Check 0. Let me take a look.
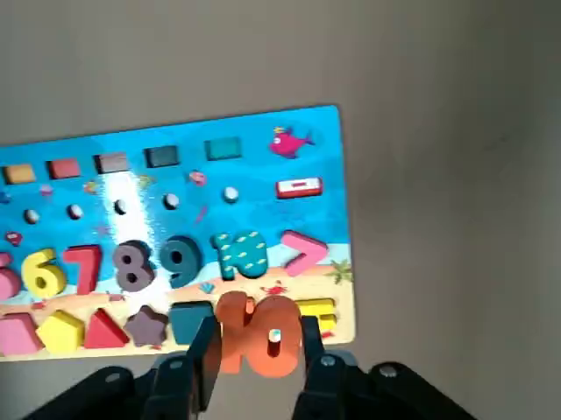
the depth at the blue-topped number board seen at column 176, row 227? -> 249 millimeters
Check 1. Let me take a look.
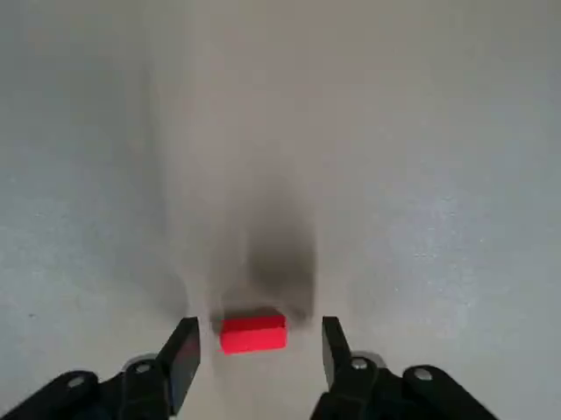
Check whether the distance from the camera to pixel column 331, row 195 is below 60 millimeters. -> No
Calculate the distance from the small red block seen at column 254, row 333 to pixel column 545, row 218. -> 142 millimeters
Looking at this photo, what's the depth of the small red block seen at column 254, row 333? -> 160 millimeters
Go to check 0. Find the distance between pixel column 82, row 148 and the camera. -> 241 millimeters
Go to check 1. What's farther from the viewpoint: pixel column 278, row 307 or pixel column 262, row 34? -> Pixel column 278, row 307
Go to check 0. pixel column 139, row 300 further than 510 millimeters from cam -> No
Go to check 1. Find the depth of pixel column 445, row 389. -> 92 millimeters
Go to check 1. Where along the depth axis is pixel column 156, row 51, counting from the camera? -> 143 millimeters
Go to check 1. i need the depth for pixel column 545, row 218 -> 151 millimeters
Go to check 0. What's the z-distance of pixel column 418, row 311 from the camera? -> 253 millimeters
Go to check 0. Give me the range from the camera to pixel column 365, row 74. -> 219 millimeters
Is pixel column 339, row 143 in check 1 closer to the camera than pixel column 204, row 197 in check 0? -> Yes
